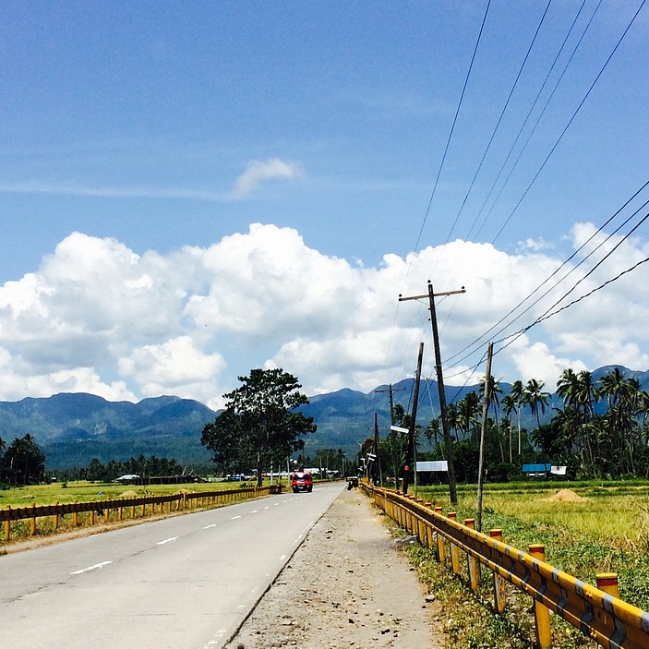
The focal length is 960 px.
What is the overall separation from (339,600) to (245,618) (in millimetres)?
2653

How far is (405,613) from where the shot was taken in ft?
45.6

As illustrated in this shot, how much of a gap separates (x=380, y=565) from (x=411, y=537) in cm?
646

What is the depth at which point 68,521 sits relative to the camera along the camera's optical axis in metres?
38.7

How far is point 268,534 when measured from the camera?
31229 millimetres

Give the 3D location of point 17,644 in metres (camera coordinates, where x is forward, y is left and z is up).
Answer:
(10.96, 3.45, -3.59)

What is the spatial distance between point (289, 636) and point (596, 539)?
519 inches

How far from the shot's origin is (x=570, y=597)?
8026 mm

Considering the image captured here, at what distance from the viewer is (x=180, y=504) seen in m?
56.0

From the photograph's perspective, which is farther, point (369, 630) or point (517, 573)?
point (369, 630)

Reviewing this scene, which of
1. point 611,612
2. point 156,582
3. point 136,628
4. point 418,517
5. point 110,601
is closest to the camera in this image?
point 611,612

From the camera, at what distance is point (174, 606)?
1428 cm

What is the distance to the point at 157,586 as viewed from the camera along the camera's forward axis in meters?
16.6

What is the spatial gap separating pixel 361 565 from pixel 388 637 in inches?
356

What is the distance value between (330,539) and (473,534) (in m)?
16.2

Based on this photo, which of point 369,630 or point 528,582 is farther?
point 369,630

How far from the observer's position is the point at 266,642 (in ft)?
38.3

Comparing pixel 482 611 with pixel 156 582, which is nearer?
pixel 482 611

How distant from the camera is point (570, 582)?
790 centimetres

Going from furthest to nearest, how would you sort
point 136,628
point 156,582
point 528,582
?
1. point 156,582
2. point 136,628
3. point 528,582

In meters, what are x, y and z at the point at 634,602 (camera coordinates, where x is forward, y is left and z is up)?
(11.78, -3.71, -3.32)

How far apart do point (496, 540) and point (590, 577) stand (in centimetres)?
380

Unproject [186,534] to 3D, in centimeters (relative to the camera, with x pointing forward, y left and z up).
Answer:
(3057, 436, -661)
